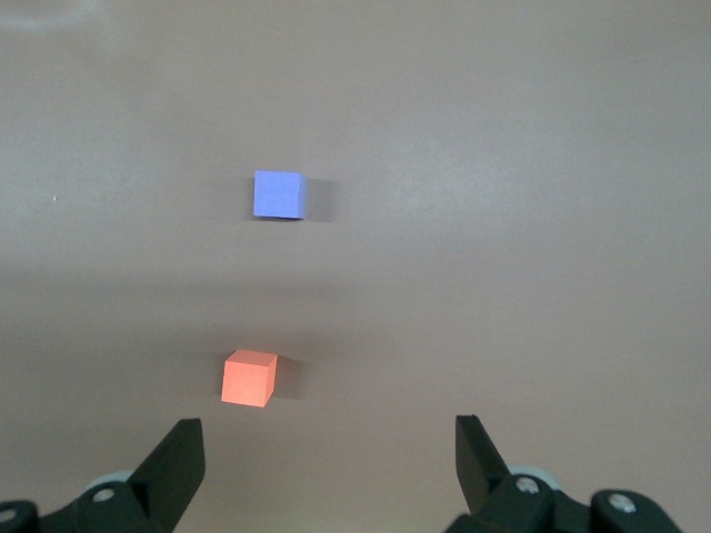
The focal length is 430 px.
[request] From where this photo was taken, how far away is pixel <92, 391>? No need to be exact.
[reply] About 0.68 meters
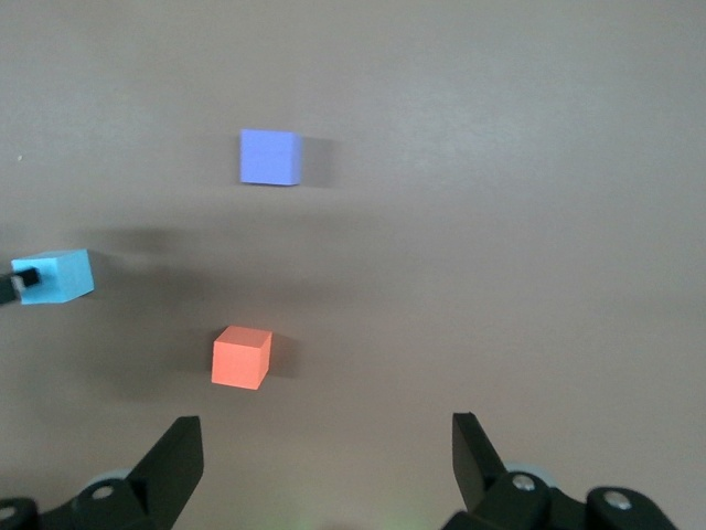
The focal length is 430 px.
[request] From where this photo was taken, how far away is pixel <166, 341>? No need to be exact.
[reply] About 0.63 meters
